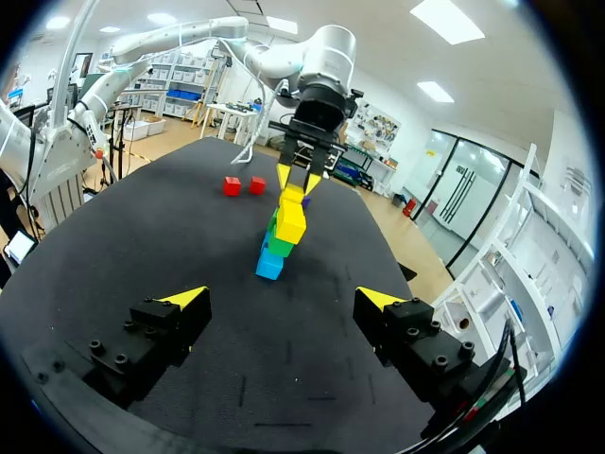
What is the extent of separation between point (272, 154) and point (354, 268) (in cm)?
358.6

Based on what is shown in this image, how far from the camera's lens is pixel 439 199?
339.8 cm

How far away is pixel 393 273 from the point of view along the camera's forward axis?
41.3 centimetres

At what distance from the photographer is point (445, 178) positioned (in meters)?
3.28

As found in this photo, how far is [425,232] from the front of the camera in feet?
11.69

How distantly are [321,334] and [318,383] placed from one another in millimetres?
71

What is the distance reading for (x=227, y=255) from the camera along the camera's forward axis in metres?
0.28

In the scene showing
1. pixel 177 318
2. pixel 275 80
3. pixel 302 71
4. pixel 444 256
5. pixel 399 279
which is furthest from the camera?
pixel 444 256

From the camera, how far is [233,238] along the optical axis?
31.3cm

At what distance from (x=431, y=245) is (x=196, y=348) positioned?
4.24 metres

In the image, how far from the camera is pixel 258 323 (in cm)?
21.1

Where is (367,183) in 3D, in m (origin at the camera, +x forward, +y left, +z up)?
(4.304, -1.799, 0.823)

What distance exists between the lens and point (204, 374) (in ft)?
0.45

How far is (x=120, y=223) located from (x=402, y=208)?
16.842 ft

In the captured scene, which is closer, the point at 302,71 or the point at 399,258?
the point at 302,71

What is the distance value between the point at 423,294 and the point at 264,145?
12.916 feet

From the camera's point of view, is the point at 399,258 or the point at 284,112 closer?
the point at 399,258

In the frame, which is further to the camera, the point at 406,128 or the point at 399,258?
the point at 406,128

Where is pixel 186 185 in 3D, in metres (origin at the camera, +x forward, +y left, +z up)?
(0.382, 0.217, 0.072)

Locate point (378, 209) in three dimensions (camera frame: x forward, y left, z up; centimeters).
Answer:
(344.9, -166.2, 19.1)

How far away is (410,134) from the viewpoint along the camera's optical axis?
388.4 cm

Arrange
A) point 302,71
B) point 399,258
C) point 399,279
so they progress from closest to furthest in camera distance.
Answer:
point 302,71 → point 399,279 → point 399,258

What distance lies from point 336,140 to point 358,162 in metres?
4.36
